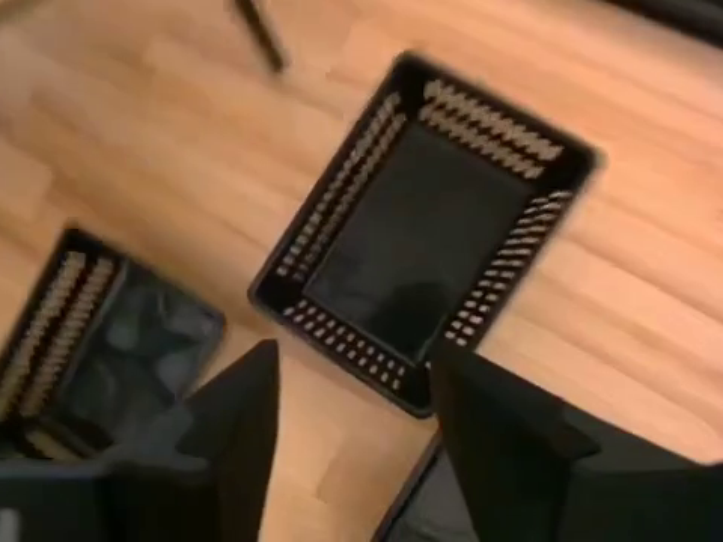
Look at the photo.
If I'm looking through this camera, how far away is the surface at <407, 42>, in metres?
0.309 m
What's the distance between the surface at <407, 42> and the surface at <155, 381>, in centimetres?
27.1 cm
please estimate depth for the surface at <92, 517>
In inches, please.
1.3 in
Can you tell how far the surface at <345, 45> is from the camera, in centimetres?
31.3 cm
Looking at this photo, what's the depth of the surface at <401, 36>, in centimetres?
31.0 cm
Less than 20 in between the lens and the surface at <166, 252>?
yes
